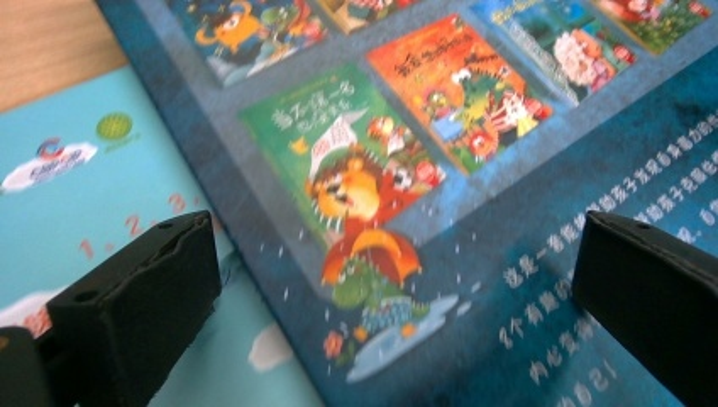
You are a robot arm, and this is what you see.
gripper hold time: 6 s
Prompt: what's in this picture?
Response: A dark blue, illustrated children's book with small pictures of colorful covers lies over a light blue one on a wooden surface, with two black gripper fingers in front.

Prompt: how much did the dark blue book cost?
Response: Can't tell the price from the photo.

Prompt: Between the point at (180, 160) and the teal booklet @ (77, 211), how far is it? Use mm. Tell me briefly.
Response: approx 31mm

Prompt: How far off is the teal booklet @ (77, 211) from whoever took this picture? Use mm. Tell me briefly.
Response: About 105mm.

Prompt: Please identify which of the cover @ (473, 255) and the point at (654, 304) is nearest the camera. Tell me briefly.
Response: The point at (654, 304) sits closer.

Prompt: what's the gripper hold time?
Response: 6 s

